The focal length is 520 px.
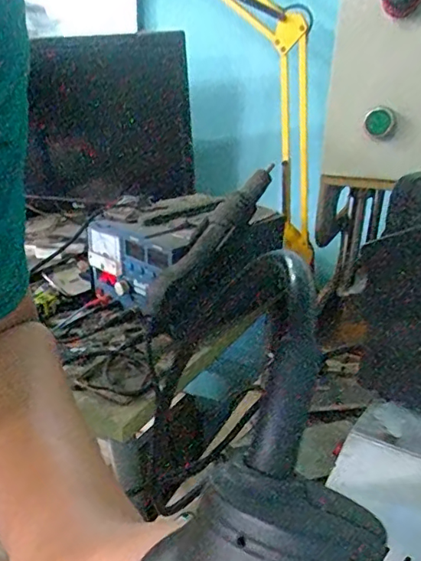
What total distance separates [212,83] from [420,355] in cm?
71.4

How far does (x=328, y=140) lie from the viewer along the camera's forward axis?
0.609 meters

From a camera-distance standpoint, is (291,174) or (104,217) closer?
(104,217)

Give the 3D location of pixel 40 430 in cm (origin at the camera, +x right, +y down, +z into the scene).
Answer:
(-8.7, 7.6, 25.4)

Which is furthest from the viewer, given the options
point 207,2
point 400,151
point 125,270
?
point 207,2

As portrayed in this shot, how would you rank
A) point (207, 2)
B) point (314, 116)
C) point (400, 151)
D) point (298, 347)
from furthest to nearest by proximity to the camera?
point (207, 2)
point (314, 116)
point (298, 347)
point (400, 151)

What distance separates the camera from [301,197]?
918mm

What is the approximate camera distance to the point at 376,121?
0.578 meters

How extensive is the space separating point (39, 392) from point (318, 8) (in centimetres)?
71.1

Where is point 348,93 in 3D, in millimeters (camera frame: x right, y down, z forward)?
(145, -194, 601)

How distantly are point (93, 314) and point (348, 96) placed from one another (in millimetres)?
437

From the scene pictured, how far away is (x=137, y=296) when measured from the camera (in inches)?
28.23

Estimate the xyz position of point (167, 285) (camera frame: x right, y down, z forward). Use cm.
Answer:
(-5.5, 0.9, 66.2)

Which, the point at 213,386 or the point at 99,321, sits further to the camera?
the point at 99,321

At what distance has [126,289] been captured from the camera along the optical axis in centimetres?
72.9

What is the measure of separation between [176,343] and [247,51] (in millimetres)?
620

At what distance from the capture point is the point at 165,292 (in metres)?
0.664

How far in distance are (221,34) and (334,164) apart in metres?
0.576

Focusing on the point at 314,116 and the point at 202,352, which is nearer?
the point at 202,352

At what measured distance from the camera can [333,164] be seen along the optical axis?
60.3 cm

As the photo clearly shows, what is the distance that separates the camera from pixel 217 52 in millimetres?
1073

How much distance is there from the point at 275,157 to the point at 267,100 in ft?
0.336

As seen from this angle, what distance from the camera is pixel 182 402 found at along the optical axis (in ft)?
2.125
